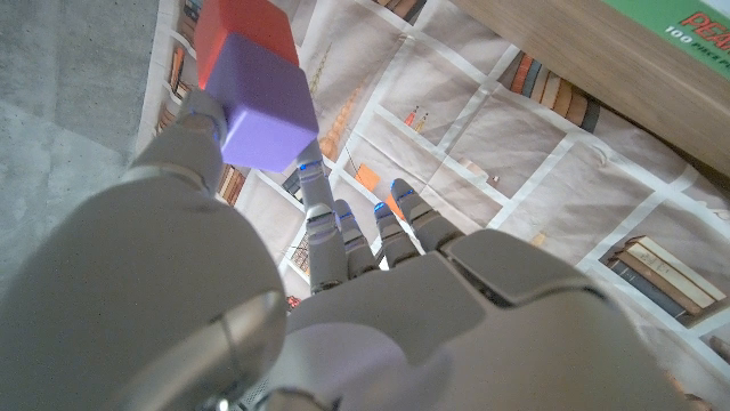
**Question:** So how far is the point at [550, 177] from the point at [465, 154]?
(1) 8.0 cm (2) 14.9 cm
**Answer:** 2

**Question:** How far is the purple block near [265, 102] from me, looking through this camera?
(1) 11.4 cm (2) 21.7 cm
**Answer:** 1

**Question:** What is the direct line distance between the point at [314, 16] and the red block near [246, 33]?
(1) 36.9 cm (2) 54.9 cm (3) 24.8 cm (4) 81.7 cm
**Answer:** 2

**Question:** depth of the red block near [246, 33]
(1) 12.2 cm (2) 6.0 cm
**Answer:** 1

